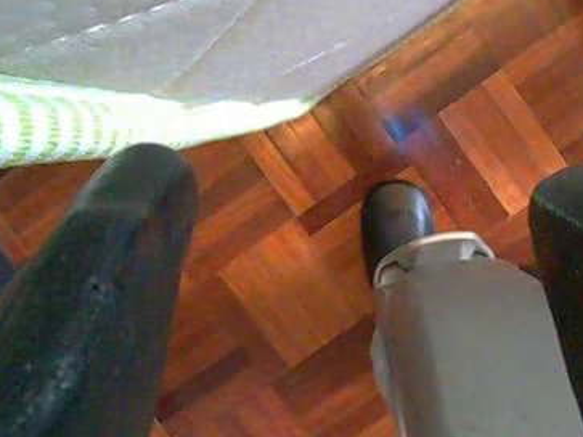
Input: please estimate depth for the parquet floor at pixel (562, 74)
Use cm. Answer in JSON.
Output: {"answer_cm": 64.0}
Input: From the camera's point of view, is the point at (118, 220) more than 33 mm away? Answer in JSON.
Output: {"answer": true}
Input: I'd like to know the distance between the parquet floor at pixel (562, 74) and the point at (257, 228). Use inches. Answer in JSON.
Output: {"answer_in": 13.9}
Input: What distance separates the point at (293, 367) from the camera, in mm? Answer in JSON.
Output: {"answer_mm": 722}
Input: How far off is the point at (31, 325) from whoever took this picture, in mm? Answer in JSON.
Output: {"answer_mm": 63}
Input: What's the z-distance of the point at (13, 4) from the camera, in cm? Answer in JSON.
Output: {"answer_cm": 10.7}
